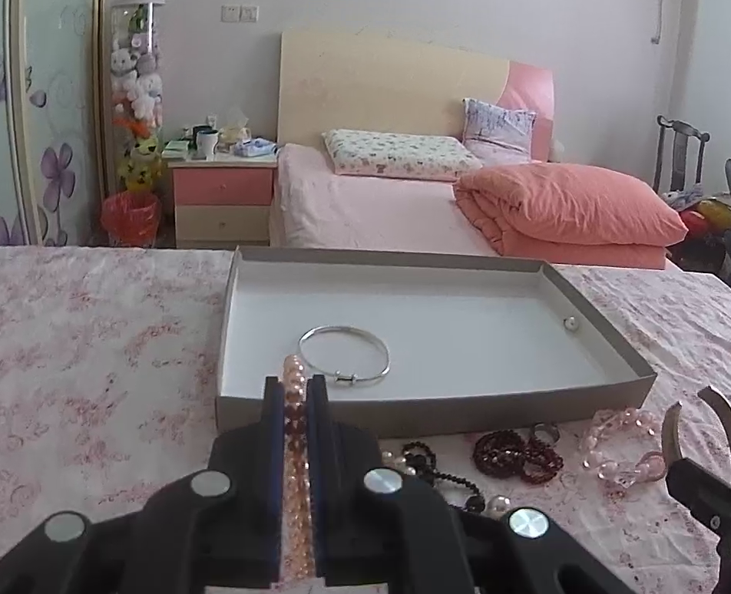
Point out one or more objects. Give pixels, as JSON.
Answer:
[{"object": "pink pearl bracelet", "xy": [296, 465]}]

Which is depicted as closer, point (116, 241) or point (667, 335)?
point (667, 335)

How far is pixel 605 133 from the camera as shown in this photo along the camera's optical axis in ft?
8.56

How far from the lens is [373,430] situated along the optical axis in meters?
0.28

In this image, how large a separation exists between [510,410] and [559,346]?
5.65 inches

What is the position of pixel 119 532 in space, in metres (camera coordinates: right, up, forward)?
(-0.040, -0.041, 0.064)

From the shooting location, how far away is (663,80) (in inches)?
99.08

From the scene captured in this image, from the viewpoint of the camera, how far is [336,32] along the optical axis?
1.99 m

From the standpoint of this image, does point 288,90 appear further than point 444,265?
Yes

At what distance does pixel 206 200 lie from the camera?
6.340 ft

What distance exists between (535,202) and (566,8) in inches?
70.24

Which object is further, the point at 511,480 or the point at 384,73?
the point at 384,73

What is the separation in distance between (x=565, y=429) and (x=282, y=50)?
2119mm

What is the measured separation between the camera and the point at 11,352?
0.29 meters

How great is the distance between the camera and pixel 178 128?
6.809ft

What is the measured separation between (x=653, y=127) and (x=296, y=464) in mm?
3484

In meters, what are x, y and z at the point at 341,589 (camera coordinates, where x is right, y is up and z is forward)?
(-0.007, -0.140, 0.195)

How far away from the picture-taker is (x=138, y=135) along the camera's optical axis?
73.71 inches
